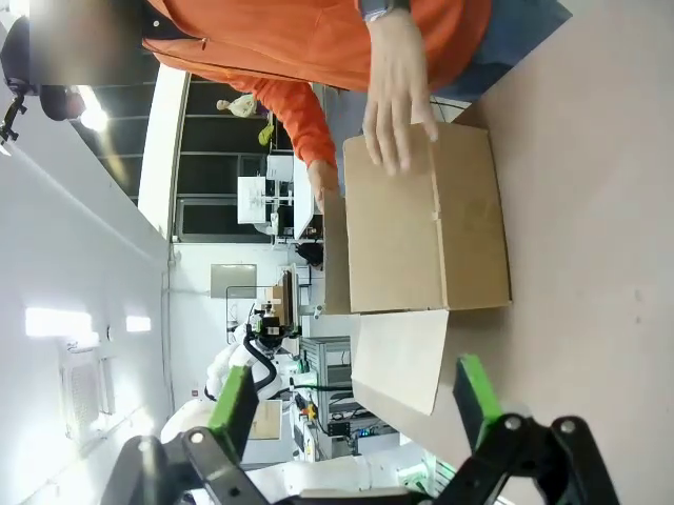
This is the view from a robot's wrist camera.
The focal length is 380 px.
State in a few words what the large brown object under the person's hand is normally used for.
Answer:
Packing, storing or shipping items
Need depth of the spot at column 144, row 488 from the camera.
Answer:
8.1 cm.
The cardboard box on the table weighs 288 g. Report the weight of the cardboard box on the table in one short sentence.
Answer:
The cardboard box on the table weighs 288 g.
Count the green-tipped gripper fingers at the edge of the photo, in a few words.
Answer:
Two green-tipped fingers
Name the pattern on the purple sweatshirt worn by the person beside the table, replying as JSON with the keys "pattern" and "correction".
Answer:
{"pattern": null, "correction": "The person's top is orange, not purple, and it looks plain."}
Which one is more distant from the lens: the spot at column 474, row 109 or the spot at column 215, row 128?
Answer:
The spot at column 215, row 128.
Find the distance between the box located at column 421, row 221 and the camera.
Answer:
47.4 cm.
